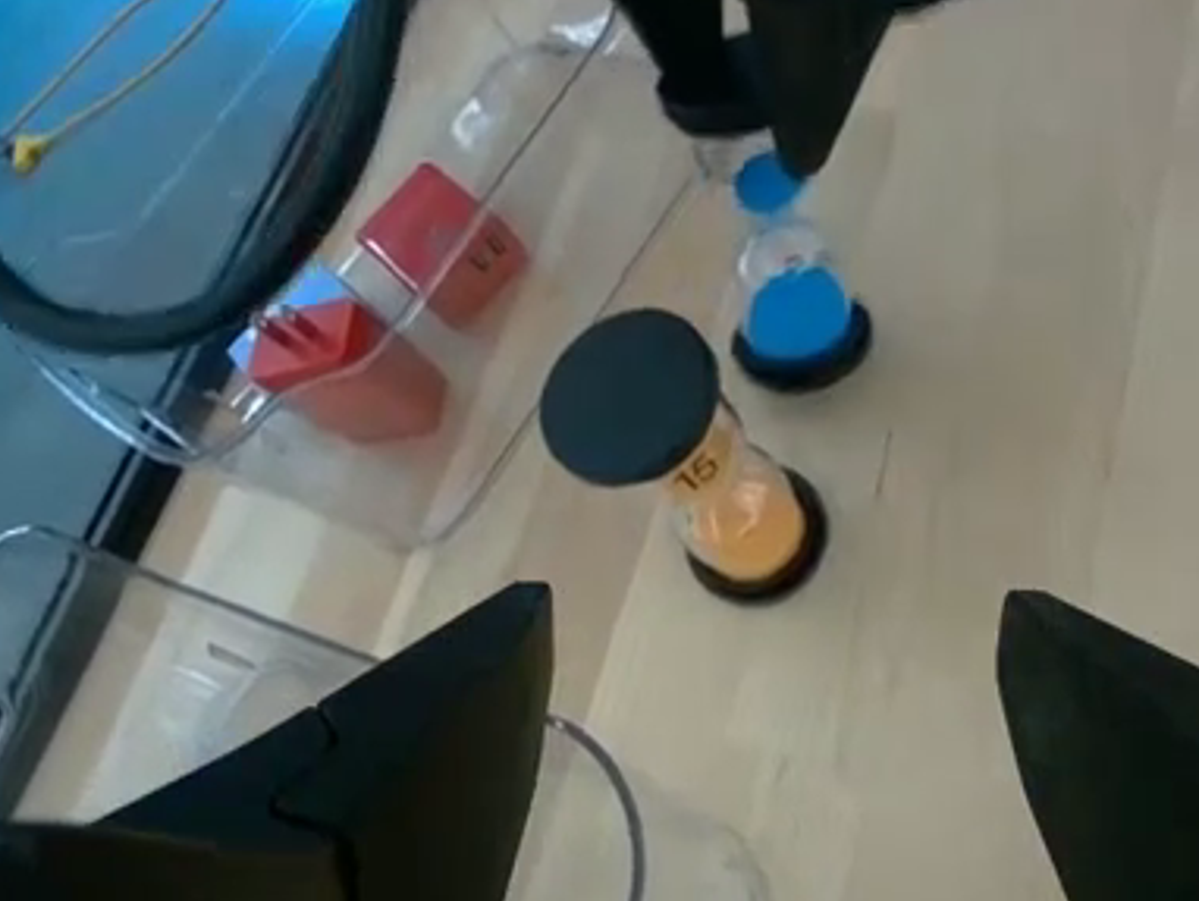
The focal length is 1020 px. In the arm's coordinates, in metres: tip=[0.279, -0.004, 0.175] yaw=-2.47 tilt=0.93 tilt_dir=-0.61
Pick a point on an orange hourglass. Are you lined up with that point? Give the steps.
Orange hourglass: pixel (701, 459)
Where the gripper would land if lowered straight down: (980, 867)
Offset right in the picture ≈ -0.045 m
Offset up in the picture ≈ 0.085 m
Picture right, in the arm's axes = (cos(yaw), sin(yaw)) = (cos(-2.47), sin(-2.47)) = (-0.783, -0.622)
Picture up, in the arm's axes = (-sin(yaw), cos(yaw)) = (0.622, -0.783)
Move = offset right * picture right + offset up * picture up = -0.045 * (-0.783, -0.622) + 0.085 * (0.622, -0.783) = (0.088, -0.039) m
Goal = tip + move = (0.279, -0.004) + (0.088, -0.039) = (0.367, -0.043) m
Distance to move = sqrt(0.088^2 + (-0.039)^2) = 0.096 m
Lined up (within 0.02 m)? 0.096 >= 0.02, so no
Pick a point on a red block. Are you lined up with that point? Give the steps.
Red block: pixel (450, 240)
Where the gripper would land if lowered straight down: (980, 867)
Offset right in the picture ≈ -0.169 m
Offset up in the picture ≈ 0.240 m
Picture right, in the arm's axes = (cos(yaw), sin(yaw)) = (cos(-2.47), sin(-2.47)) = (-0.783, -0.622)
Picture up, in the arm's axes = (-sin(yaw), cos(yaw)) = (0.622, -0.783)
Move = offset right * picture right + offset up * picture up = -0.169 * (-0.783, -0.622) + 0.240 * (0.622, -0.783) = (0.282, -0.083) m
Goal = tip + move = (0.279, -0.004) + (0.282, -0.083) = (0.561, -0.087) m
Distance to move = sqrt(0.282^2 + (-0.083)^2) = 0.294 m
Lined up (within 0.02 m)? 0.294 >= 0.02, so no
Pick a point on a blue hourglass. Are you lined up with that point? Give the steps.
Blue hourglass: pixel (786, 302)
Where the gripper would land if lowered straight down: (980, 867)
Offset right in the picture ≈ -0.033 m
Offset up in the picture ≈ 0.168 m
Picture right, in the arm's axes = (cos(yaw), sin(yaw)) = (cos(-2.47), sin(-2.47)) = (-0.783, -0.622)
Picture up, in the arm's axes = (-sin(yaw), cos(yaw)) = (0.622, -0.783)
Move = offset right * picture right + offset up * picture up = -0.033 * (-0.783, -0.622) + 0.168 * (0.622, -0.783) = (0.130, -0.111) m
Goal = tip + move = (0.279, -0.004) + (0.130, -0.111) = (0.409, -0.115) m
Distance to move = sqrt(0.130^2 + (-0.111)^2) = 0.171 m
Lined up (within 0.02 m)? 0.171 >= 0.02, so no
